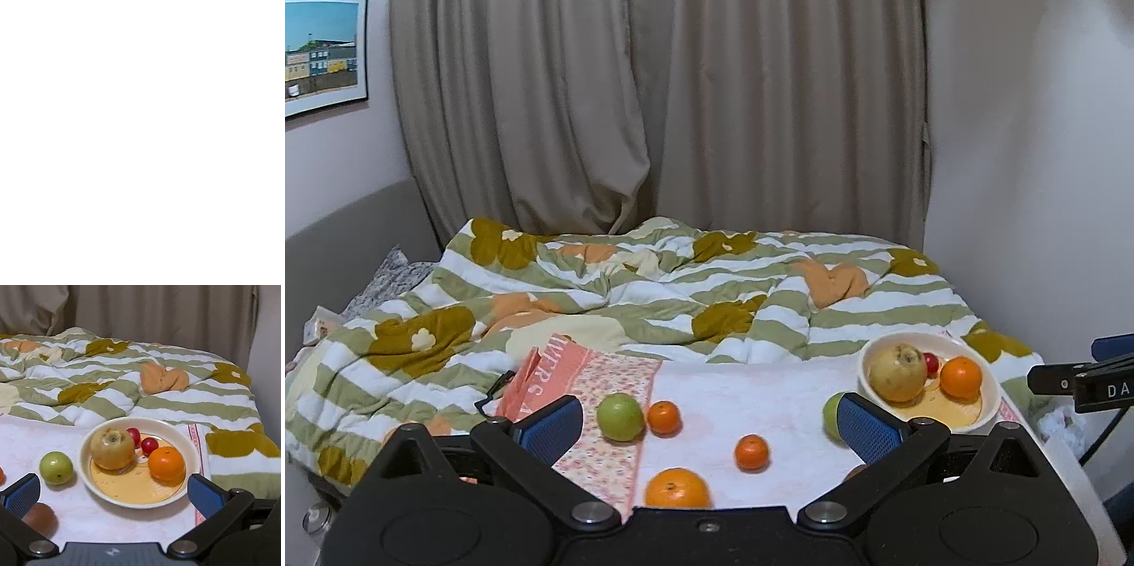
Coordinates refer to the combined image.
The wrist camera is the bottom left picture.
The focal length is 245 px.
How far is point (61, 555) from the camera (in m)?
0.054
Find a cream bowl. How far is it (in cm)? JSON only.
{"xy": [190, 447], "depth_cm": 40.4}
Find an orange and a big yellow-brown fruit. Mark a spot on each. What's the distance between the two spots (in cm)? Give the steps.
Orange: pixel (166, 463), depth ≈ 35.9 cm
Big yellow-brown fruit: pixel (112, 448), depth ≈ 37.0 cm
Gap across the image ≈ 8.5 cm
Depth gap = 37.0 - 35.9 = 1.1 cm
Straight-line distance = √(gap across the image² + depth gap²) = √(8.5² + 1.1²) = 8.6 cm
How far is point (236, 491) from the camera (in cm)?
8.8
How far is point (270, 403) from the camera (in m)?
0.965
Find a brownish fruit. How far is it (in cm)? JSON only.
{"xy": [42, 520], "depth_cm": 29.8}
